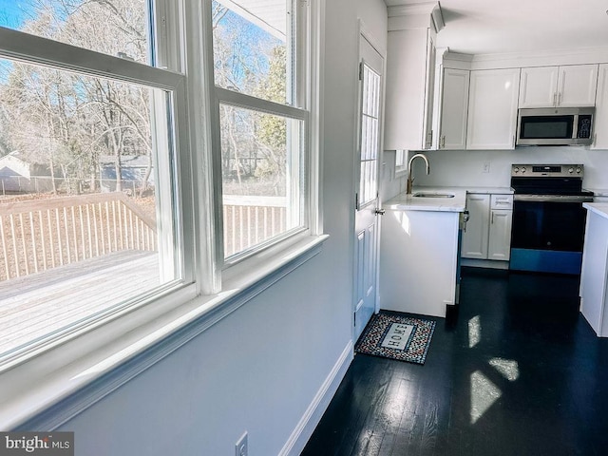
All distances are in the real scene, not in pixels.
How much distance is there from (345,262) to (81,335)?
176cm

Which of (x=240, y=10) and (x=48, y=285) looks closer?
(x=48, y=285)

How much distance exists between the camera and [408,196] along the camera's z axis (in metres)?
3.94

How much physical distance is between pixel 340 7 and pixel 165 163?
145 centimetres

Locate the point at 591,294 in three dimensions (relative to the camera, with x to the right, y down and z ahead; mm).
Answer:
(2115, 493, 3166)

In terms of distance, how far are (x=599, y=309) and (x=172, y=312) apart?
3.06 m

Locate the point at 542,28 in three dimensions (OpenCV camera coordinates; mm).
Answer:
(1997, -1664, 3596)

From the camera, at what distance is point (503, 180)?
502 centimetres

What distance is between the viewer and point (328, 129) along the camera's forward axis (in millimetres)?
2020

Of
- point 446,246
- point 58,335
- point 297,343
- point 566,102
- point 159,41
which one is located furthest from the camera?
point 566,102

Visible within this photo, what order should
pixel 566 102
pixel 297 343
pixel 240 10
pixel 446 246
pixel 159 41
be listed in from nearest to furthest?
pixel 159 41 → pixel 240 10 → pixel 297 343 → pixel 446 246 → pixel 566 102

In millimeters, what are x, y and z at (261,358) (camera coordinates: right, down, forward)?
(-144, 444, 1463)

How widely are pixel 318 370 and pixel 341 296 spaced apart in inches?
18.5

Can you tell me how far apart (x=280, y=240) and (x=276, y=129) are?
1.38ft

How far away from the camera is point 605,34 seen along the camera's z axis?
3.78 meters

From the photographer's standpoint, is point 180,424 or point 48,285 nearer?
point 48,285

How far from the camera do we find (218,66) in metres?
1.18

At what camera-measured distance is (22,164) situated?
72cm

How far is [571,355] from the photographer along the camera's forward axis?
2703mm

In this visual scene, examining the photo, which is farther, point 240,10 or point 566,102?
point 566,102

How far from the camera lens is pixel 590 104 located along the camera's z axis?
434 cm

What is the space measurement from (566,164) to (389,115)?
2.65 m

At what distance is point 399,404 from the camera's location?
2203 millimetres
